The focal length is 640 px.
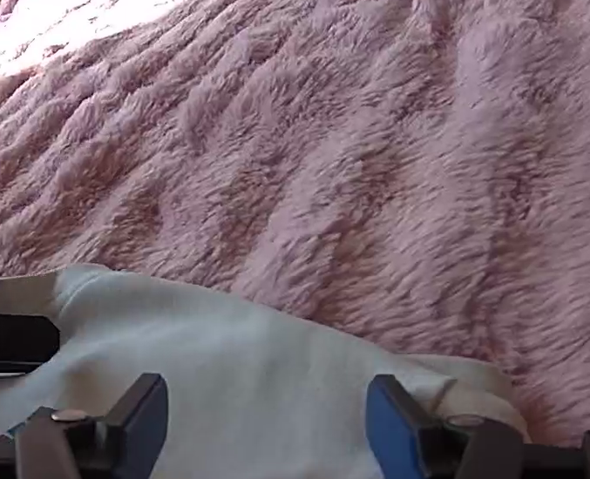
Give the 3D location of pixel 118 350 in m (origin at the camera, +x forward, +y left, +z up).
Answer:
(0.204, 0.057, -0.036)

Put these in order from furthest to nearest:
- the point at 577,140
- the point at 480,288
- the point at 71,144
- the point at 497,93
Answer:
the point at 71,144
the point at 497,93
the point at 577,140
the point at 480,288

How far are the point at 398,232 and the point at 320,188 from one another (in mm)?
56

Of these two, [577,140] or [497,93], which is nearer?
[577,140]

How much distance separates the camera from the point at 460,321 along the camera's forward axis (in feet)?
0.642

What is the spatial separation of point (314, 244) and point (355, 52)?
0.173 meters

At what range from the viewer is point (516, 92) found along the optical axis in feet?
0.909

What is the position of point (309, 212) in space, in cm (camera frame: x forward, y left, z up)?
(27.2, -0.6, 1.1)

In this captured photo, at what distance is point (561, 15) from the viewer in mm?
319

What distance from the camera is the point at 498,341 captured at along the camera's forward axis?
0.607 feet

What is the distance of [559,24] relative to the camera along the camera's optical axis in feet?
1.020

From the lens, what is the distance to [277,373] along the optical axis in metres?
0.191

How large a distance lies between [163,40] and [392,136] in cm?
36.0

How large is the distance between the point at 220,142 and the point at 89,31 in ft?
1.592

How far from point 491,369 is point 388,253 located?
7.4 cm

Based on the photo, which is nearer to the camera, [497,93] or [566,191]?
[566,191]

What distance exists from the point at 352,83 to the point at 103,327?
193 millimetres

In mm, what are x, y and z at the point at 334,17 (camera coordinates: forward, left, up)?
(441, -28, 155)

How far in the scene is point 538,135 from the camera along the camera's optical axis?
0.249 meters

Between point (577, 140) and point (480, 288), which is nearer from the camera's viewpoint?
point (480, 288)

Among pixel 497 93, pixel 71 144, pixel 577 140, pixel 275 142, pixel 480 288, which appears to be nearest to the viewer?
pixel 480 288

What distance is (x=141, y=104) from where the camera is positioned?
0.453 meters

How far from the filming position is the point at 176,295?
0.235 m
